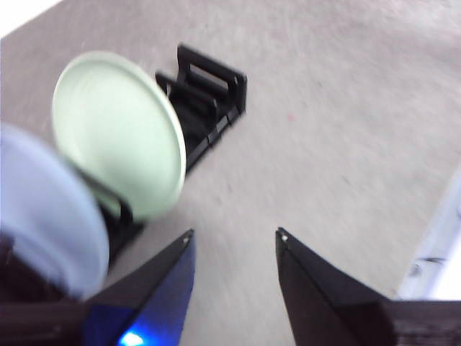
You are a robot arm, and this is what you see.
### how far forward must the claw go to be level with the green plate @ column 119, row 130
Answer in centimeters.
27.7 cm.

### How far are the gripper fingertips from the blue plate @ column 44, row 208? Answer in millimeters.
308 mm.

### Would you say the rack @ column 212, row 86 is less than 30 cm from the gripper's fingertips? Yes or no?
No.

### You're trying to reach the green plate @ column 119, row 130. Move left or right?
Left.

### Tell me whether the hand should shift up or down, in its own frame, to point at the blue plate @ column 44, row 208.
Down.

